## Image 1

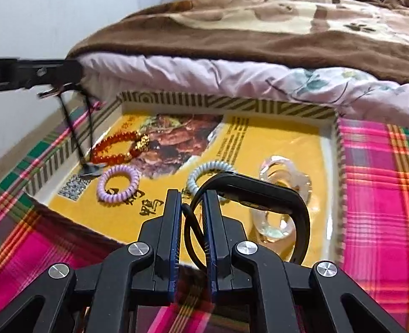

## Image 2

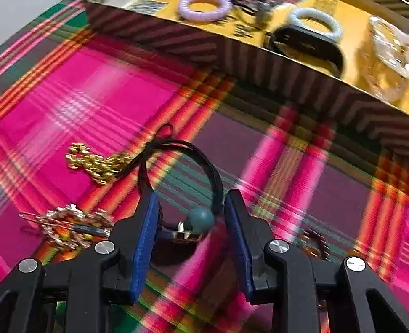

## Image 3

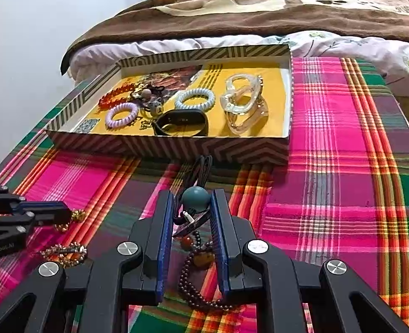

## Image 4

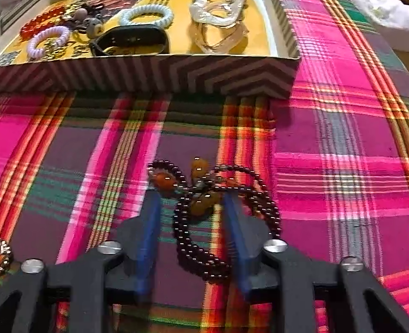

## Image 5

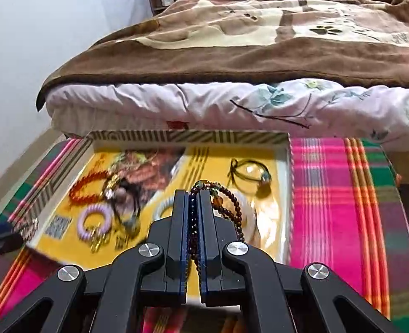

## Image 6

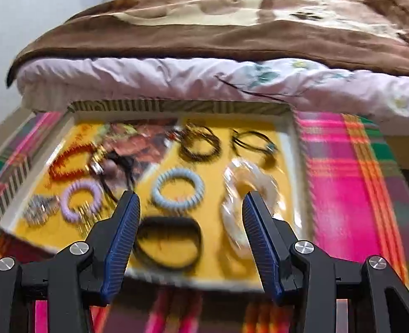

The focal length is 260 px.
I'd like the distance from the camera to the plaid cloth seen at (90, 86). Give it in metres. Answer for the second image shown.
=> 0.17 metres
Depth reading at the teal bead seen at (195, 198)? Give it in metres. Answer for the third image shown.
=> 0.12 metres
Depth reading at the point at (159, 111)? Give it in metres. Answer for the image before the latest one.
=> 0.66 metres
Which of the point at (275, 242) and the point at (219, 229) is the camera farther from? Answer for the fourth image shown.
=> the point at (219, 229)
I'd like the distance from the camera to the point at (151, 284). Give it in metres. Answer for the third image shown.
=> 0.07 metres
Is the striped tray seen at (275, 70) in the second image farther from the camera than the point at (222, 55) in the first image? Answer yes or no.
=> no
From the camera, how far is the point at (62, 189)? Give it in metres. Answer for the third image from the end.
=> 0.14 metres
